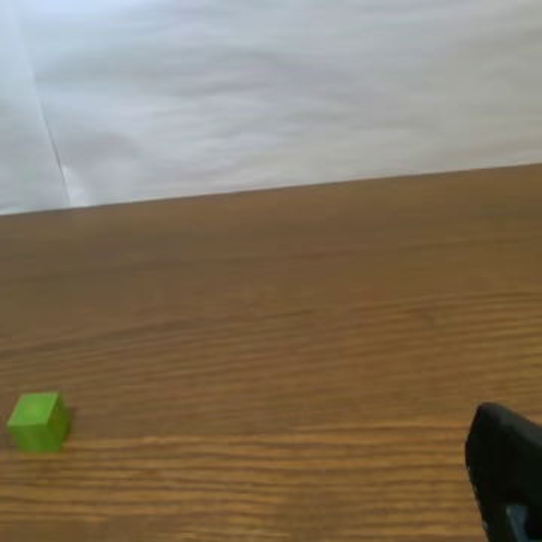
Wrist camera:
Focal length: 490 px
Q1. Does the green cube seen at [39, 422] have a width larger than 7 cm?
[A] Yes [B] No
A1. B

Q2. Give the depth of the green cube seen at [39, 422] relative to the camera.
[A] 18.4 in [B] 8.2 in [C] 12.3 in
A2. C

